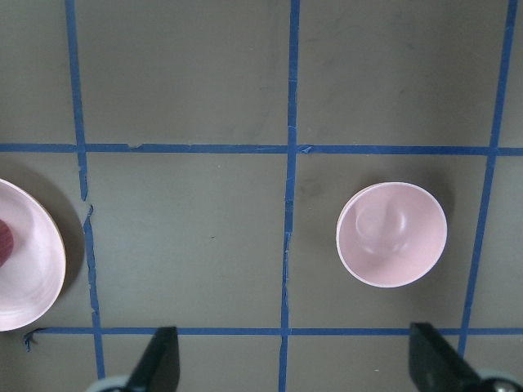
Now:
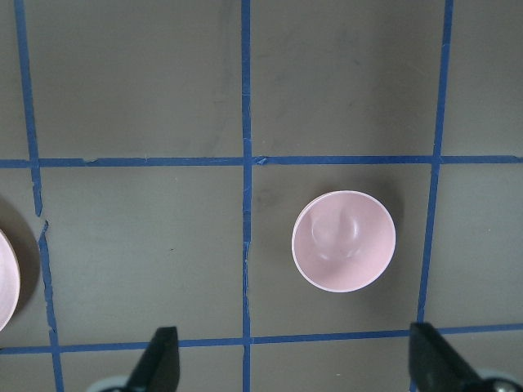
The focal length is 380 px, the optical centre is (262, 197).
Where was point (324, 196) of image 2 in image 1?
[371, 187]
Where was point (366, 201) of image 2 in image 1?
[416, 193]
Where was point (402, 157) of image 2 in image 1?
[455, 148]
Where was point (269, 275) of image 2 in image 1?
[310, 267]
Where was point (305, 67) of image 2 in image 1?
[355, 51]
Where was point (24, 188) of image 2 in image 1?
[71, 172]
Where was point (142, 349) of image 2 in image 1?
[181, 335]
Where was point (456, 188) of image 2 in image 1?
[513, 182]
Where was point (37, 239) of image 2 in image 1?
[82, 223]
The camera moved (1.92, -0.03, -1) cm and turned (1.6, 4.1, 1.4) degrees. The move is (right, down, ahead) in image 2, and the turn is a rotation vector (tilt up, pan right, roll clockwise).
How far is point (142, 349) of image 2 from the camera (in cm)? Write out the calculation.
Same point in image 1: (181, 335)
Lens distortion: small
With the camera's turn undone = (181, 335) rotated by (-1.6, -4.1, -1.4) degrees = (155, 352)
Shift in x = 155 − 142 = 13 px
Pixels from centre = 155 − 262 = -107 px
Depth = (focal length × move right − pixels from centre × move ahead) ÷ shift = (380 × 1.92 − (-107) × (-1)) ÷ 13 = (729.6 − 107) ÷ 13 = 622.6 ÷ 13 = 47.9 cm
